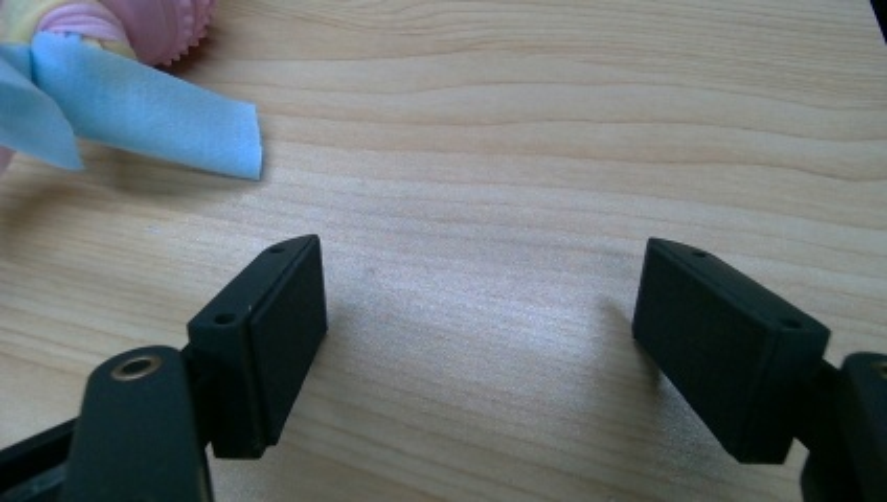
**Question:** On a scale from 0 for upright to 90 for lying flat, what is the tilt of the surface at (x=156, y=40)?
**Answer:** 12 deg

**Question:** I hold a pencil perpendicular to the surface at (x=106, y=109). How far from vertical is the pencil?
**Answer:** 49 deg

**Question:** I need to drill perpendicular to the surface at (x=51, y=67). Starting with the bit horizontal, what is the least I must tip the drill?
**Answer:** 55 deg

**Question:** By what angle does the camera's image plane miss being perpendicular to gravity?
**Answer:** 28 deg

